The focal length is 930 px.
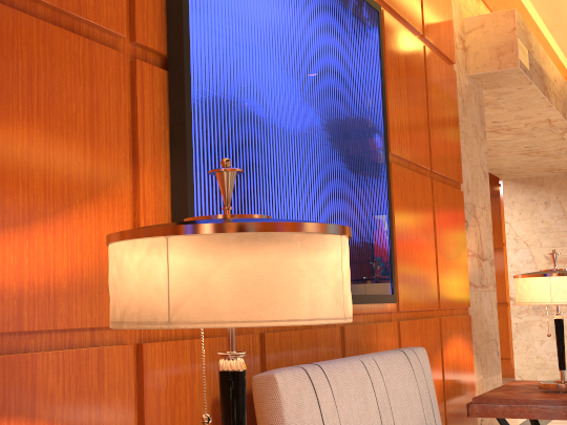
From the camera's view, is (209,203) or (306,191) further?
(306,191)

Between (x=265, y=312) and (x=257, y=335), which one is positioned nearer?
(x=265, y=312)

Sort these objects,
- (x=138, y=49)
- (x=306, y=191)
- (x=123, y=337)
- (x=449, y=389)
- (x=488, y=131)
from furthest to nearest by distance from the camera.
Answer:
1. (x=488, y=131)
2. (x=449, y=389)
3. (x=306, y=191)
4. (x=138, y=49)
5. (x=123, y=337)

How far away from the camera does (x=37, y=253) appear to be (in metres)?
2.13

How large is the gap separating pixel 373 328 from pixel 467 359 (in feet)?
5.99

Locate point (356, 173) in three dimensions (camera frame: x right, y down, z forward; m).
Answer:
(0.31, -0.17, 4.12)

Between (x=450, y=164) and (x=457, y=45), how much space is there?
42.4 inches

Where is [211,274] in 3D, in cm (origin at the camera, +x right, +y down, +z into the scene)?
(-12, 10, 152)

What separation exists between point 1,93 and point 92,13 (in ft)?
1.53

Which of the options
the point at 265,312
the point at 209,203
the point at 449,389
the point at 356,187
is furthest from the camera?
the point at 449,389

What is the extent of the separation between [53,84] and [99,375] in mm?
739

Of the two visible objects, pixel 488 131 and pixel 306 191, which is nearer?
pixel 306 191

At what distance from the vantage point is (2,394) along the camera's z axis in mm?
1985

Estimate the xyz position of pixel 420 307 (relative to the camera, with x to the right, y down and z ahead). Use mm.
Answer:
(723, 509, 5071)

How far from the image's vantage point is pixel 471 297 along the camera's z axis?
6.40m

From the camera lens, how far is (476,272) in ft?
21.6

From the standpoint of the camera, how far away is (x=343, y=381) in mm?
3175

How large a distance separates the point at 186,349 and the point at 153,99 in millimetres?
744

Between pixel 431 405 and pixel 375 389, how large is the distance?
2.09 ft

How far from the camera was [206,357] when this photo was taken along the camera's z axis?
2849 mm

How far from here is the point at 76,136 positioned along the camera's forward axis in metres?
2.31

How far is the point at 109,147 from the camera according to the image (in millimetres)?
2445

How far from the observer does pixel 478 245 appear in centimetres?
671
